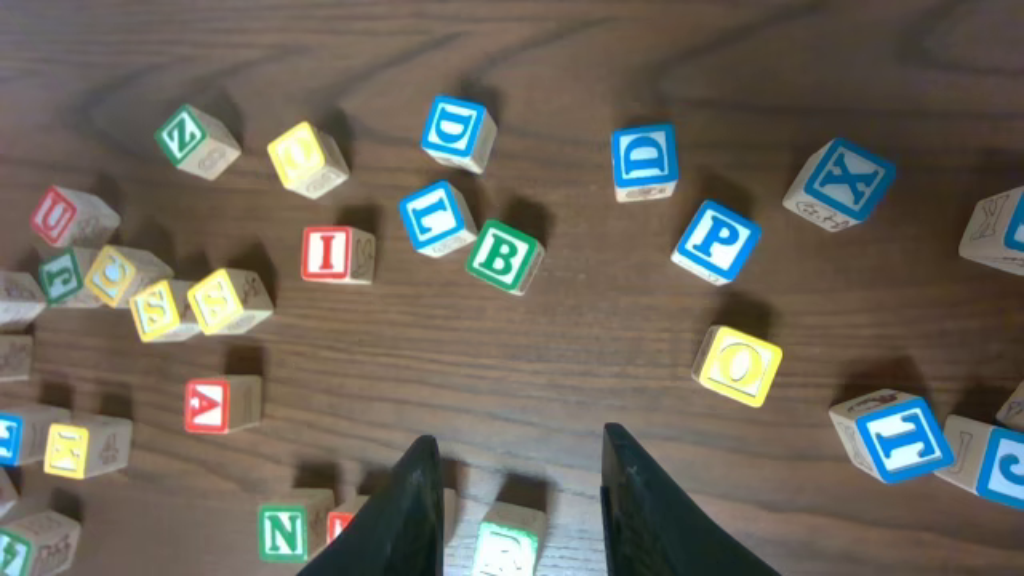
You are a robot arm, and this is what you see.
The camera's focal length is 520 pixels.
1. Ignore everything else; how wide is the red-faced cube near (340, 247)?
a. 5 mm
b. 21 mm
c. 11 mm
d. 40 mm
d
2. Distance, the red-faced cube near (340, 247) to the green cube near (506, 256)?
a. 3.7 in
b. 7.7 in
a
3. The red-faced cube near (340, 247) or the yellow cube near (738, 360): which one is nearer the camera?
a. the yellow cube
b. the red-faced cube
a
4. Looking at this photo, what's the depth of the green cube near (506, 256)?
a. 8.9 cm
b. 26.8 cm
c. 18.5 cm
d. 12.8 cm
b
